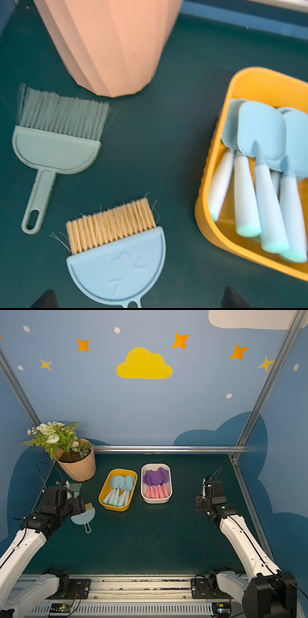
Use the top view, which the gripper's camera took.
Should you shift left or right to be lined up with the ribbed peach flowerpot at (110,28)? left
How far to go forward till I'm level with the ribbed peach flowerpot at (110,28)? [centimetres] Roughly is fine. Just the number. 19
